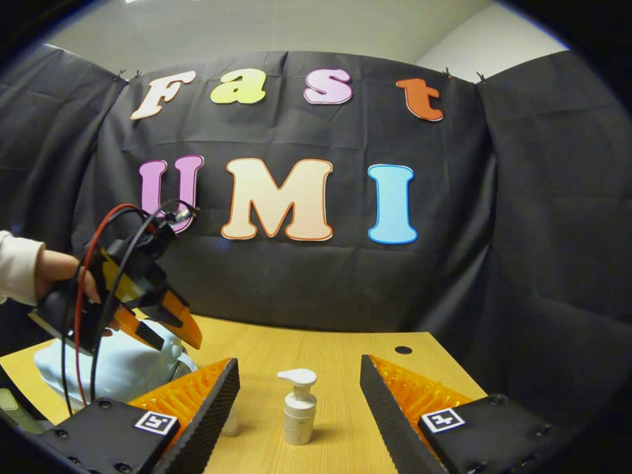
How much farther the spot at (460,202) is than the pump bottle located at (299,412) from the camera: 577 millimeters.
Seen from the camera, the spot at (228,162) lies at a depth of 816 millimeters.
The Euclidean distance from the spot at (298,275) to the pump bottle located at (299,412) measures 564 millimeters.
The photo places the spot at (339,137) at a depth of 858 millimeters.
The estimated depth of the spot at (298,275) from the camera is 816 millimeters.
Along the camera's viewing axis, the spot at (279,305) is 822 millimeters out.
